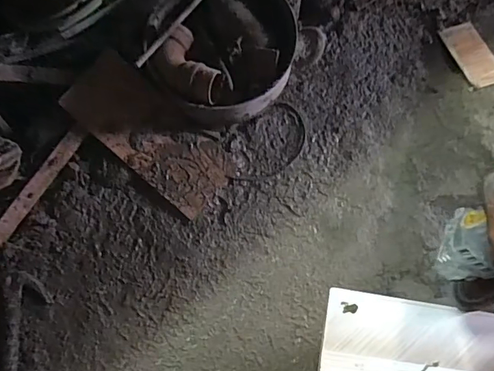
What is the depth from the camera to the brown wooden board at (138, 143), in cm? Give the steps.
Edge pixels: (79, 76), (215, 196)
Physical size across the view ≈ 35.3 cm
Size in the image = √((215 - 79)² + (196 - 76)²) = 181 px
Focal length ≈ 440 px
Depth = focal length × physical size / size in the image = 440 × 35.3 / 181 = 85.8 cm
